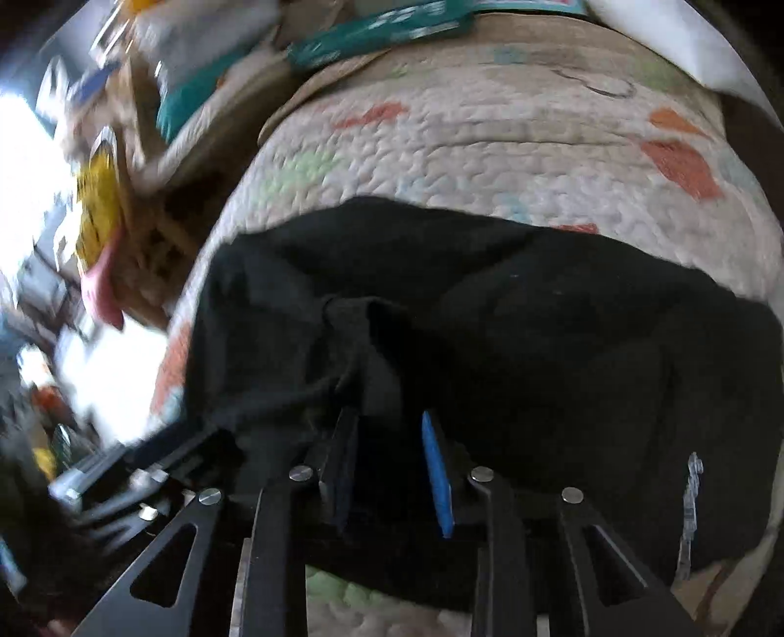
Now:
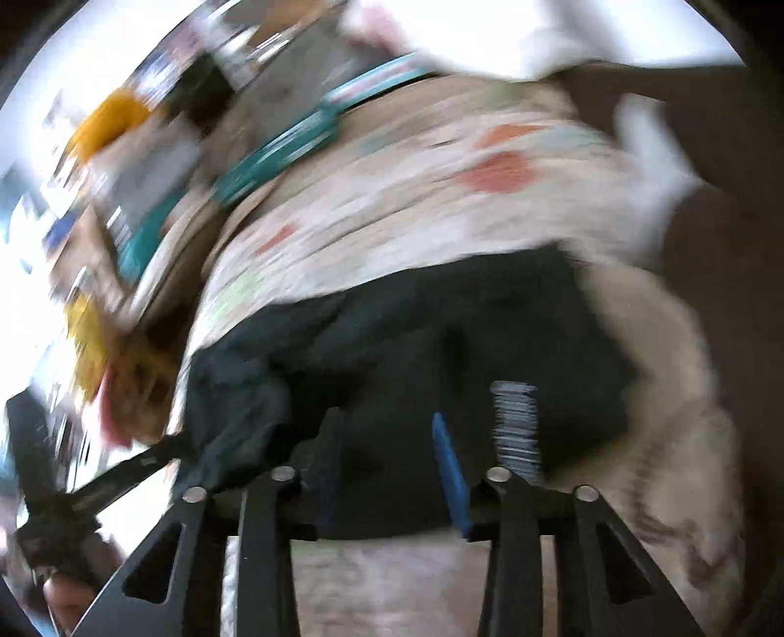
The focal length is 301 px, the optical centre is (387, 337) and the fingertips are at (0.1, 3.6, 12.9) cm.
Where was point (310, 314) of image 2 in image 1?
[444, 237]
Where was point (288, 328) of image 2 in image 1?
[399, 244]
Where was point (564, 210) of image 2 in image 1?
[748, 255]
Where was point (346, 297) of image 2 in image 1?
[525, 236]
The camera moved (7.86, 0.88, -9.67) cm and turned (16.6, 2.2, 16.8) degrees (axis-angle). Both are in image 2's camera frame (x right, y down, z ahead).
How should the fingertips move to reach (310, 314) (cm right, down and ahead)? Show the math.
Same point in image 1: (444, 237)
Lens distortion: small
With the camera's turn undone = (444, 237) rotated by (-16.6, -2.2, -16.8) degrees = (412, 317)
Disparity in x = 412 - 310 = 102 px
Pixels from centre = 412 - 387 = 25 px
Depth = (focal length · move right - pixels from centre · move ahead) / disparity = (301 · 7.86 - 25 · (-9.67)) / 102 = (2365.86 - (-241.75)) / 102 = 2607.61 / 102 = 25.6 cm
Right of the camera ≈ -6.7 cm
Down from the camera ≈ -1.9 cm
Offset = (right, down, depth) - fingertips = (-6.7, -1.9, 25.6) - (0.1, 3.6, 12.9) = (-6.8, -5.5, 12.7) cm
Is that point where the fingertips would close? no
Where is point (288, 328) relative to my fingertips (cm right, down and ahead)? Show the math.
Same point in image 1: (399, 244)
Lens distortion: small
With the camera's turn undone = (399, 244) rotated by (-16.6, -2.2, -16.8) degrees = (373, 335)
Disparity in x = 373 - 288 = 85 px
Pixels from centre = 373 - 387 = -14 px
Depth = (focal length · move right - pixels from centre · move ahead) / disparity = (301 · 7.86 - (-14) · (-9.67)) / 85 = (2365.86 - 135.38) / 85 = 2230.48 / 85 = 26.2 cm
Right of the camera ≈ -8.9 cm
Down from the camera ≈ -0.8 cm
Offset = (right, down, depth) - fingertips = (-8.9, -0.8, 26.2) - (0.1, 3.6, 12.9) = (-9.0, -4.4, 13.3) cm
Is that point where the fingertips would close? no
